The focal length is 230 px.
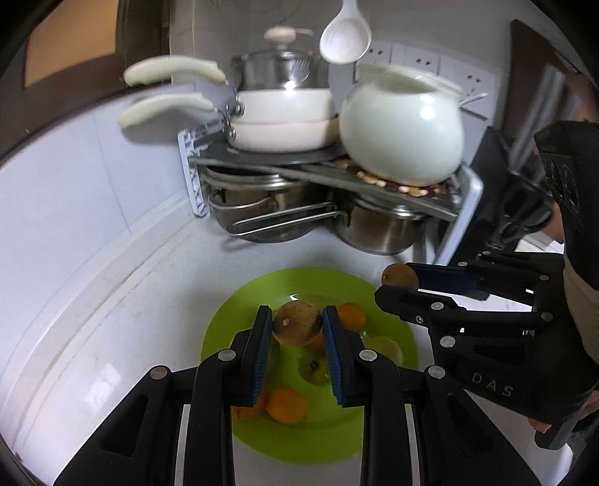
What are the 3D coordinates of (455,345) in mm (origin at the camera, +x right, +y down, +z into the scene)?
(64, 37, 72)

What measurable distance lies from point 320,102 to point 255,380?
0.30m

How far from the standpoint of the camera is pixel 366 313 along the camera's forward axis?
251 mm

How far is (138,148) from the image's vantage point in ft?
0.82

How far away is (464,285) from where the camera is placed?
0.12 metres

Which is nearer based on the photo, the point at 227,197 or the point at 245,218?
the point at 245,218

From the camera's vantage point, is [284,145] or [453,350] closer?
[453,350]

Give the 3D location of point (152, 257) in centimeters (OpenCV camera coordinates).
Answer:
(-23.5, 0.6, 32.2)

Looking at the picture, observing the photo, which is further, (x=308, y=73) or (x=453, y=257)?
(x=453, y=257)

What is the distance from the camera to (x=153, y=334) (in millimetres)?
228

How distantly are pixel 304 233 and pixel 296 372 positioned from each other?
0.22m

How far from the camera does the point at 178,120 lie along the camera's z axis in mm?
289

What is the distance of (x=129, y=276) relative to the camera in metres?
0.29

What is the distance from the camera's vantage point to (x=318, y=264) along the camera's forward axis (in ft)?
1.07

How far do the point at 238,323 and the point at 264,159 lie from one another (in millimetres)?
196

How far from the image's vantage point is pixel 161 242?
34.1 centimetres

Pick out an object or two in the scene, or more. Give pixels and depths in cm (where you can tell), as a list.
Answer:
- green plate [261,295]: 26.4 cm
- white round pot [403,129]: 17.7 cm
- white ladle [346,36]

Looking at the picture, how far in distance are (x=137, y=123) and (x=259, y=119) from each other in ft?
0.53
